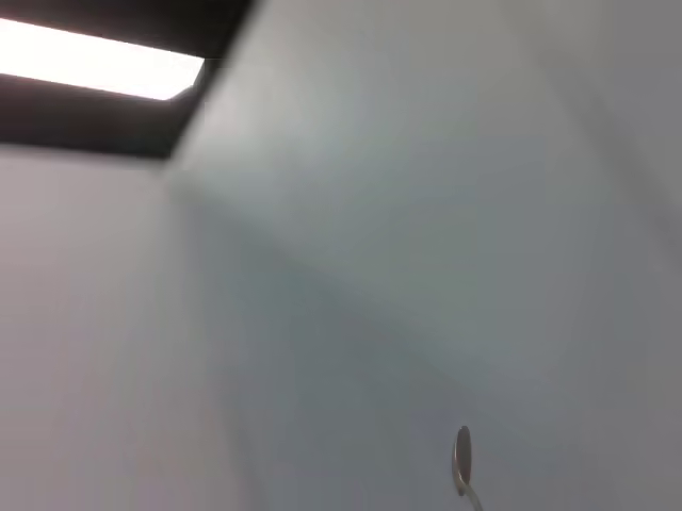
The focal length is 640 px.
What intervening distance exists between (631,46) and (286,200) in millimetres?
520

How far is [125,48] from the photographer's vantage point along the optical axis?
2.302 metres

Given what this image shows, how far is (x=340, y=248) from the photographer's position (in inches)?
31.79

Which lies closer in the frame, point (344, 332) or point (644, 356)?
point (644, 356)

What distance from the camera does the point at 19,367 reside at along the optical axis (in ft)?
2.905

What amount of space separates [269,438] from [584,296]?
1.861 ft

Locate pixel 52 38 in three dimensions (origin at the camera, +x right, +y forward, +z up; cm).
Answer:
(-99.0, 218.4, 73.3)

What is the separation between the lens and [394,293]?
725 millimetres

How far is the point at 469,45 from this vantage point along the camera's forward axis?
0.630 meters

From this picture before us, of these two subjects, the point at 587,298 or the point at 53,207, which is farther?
the point at 53,207

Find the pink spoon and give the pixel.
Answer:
(463, 460)

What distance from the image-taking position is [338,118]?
0.809 m

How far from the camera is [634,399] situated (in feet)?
1.674

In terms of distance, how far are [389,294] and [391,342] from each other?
0.178ft

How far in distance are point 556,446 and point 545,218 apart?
199 mm

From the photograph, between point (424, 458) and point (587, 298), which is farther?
point (424, 458)

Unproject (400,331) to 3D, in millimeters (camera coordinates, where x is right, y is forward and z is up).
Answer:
(58, 719, -83)

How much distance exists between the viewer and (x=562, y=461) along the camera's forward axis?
56.2 centimetres
